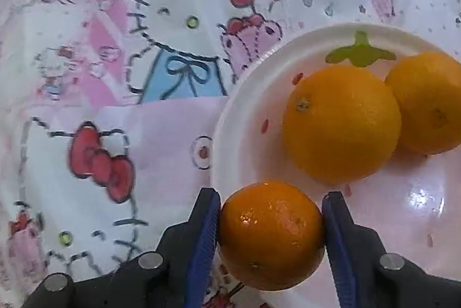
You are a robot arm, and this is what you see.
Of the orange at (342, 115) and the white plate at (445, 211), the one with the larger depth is the white plate.
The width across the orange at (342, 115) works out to 2.4 in.
